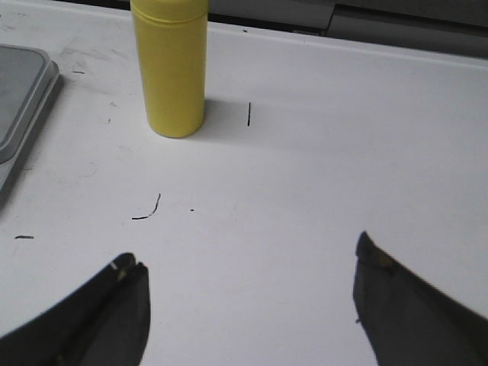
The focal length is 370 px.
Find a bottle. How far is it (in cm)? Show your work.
Location: (171, 64)
Edges: (140, 69), (205, 69)
Span in pixels = 205 - 140 = 65 px
True span ≈ 5.9 cm
Depth = focal length * true span / span in pixels = 370 * 5.9 / 65 = 33.6 cm
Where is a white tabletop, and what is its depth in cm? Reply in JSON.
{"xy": [146, 213], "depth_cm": 36.1}
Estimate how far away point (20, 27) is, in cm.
48.2
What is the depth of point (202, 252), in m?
0.344
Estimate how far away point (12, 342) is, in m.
0.069
